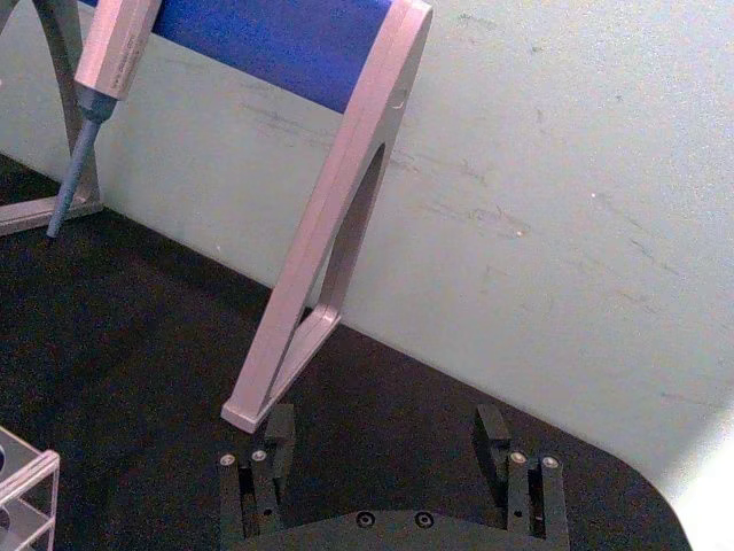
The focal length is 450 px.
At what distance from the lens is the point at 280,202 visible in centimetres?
43.0

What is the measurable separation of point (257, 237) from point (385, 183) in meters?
0.143

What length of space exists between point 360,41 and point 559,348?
1.000 ft

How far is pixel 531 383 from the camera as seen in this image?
0.422 metres

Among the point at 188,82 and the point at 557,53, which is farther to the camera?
the point at 188,82

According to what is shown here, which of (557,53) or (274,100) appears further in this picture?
(274,100)

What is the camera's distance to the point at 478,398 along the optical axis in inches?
16.51

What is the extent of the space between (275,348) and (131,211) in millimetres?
296

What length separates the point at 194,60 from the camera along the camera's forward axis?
15.93 inches

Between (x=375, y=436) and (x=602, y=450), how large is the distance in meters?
0.237

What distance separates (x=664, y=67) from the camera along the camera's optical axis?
0.315m

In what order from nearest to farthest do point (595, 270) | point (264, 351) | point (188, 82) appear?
point (264, 351), point (595, 270), point (188, 82)

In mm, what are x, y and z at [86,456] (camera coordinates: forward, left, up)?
(245, 152, -99)

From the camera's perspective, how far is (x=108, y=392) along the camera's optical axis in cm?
28.4

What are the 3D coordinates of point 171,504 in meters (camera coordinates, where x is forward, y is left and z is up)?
(0.238, 0.103, -0.122)

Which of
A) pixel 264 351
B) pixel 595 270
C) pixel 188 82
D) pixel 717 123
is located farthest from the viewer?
pixel 188 82

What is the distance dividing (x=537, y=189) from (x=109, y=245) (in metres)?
0.385

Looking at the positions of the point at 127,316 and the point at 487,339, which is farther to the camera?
the point at 487,339

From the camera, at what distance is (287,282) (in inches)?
10.83

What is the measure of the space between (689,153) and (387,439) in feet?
1.006

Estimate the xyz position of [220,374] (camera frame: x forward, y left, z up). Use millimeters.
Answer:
(331, 105, -73)

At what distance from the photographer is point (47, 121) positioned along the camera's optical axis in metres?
0.475

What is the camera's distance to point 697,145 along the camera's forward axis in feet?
1.067
